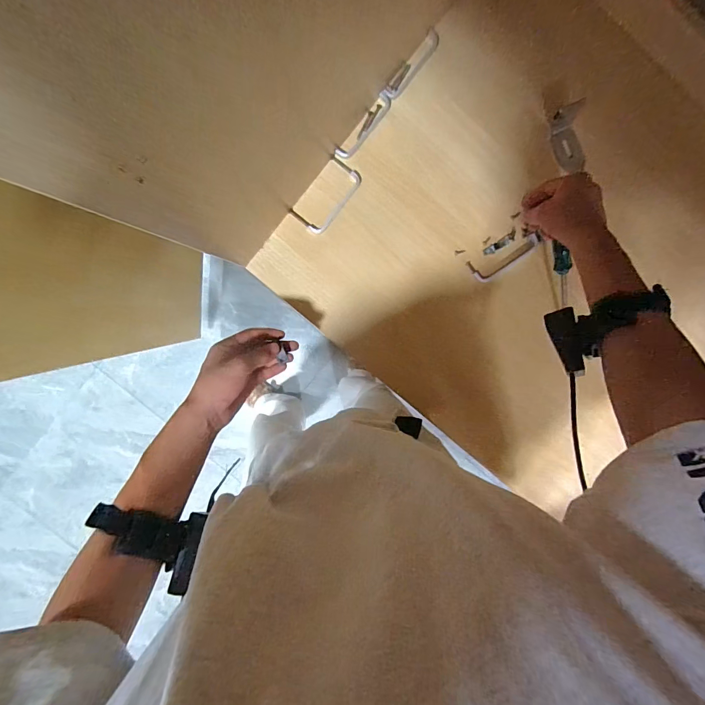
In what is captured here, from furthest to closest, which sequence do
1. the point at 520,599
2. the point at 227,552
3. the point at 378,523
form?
the point at 378,523 > the point at 227,552 > the point at 520,599

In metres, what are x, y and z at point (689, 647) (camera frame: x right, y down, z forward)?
(0.141, 0.124, 0.162)

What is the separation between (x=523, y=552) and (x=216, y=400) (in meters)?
0.32

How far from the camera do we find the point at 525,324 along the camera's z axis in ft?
1.85

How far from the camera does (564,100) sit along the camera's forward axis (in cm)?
52.1

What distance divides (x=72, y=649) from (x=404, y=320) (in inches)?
19.09

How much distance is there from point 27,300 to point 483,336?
2.420 feet

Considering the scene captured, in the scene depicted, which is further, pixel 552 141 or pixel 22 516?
pixel 22 516

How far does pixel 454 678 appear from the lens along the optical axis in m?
0.16

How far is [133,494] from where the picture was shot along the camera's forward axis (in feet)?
1.17

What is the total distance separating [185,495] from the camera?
0.39m

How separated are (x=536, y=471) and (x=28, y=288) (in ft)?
2.82

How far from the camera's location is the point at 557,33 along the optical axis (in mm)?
521

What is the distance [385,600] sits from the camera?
0.21 m

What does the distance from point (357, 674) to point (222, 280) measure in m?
1.23

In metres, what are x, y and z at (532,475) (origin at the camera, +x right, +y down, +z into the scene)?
(0.276, 0.189, 0.592)

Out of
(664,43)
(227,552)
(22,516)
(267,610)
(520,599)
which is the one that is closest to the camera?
(520,599)

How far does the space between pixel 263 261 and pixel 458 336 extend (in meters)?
0.31

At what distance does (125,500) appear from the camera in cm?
35.7

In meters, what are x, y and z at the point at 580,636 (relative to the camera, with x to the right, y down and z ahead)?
(0.098, 0.122, 0.165)

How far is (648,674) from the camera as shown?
15.2 cm

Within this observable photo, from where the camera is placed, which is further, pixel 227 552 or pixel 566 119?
pixel 566 119

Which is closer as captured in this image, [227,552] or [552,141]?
[227,552]
